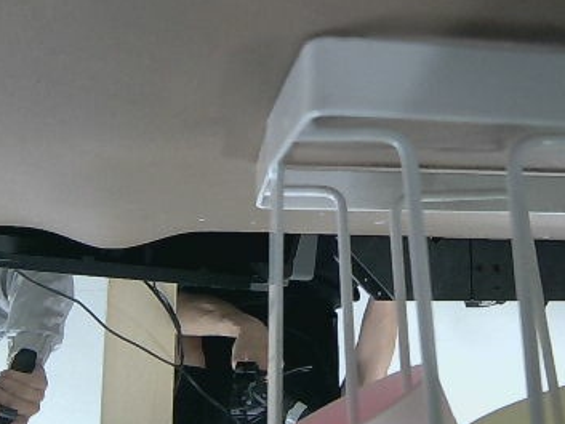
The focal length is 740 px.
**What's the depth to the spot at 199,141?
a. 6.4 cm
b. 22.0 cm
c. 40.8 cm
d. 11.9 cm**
b

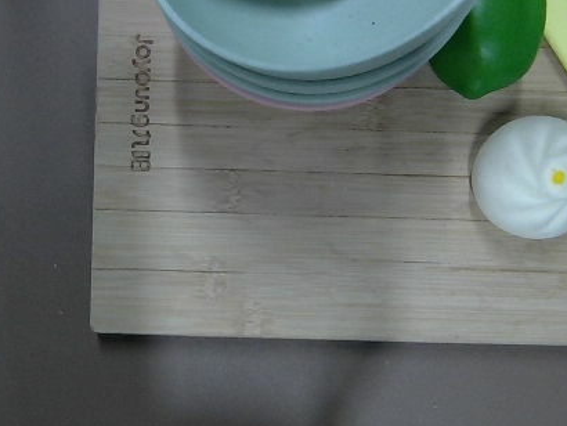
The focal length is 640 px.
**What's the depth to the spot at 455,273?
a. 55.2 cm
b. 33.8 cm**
b

